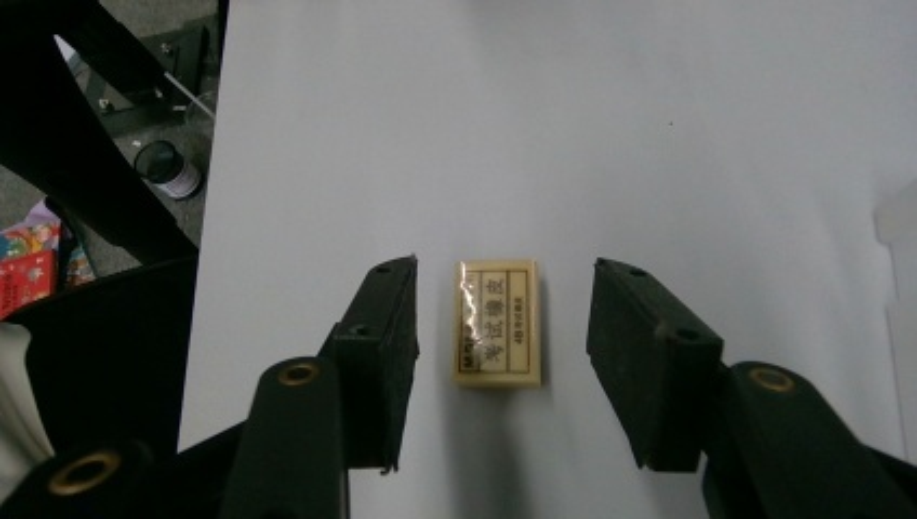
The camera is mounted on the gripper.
**Question:** For my lab report, what is the width of the small cream eraser?
**Answer:** About 2.2 centimetres, judging by the image.

**Question:** Give me the longest visible dimension of the small cream eraser.
**Answer:** I'd guess 3.3 centimetres.

**Question:** How far into the scene is the small cream eraser, counting from the camera?
**Answer:** The small cream eraser sits about 12.2 centimetres away.

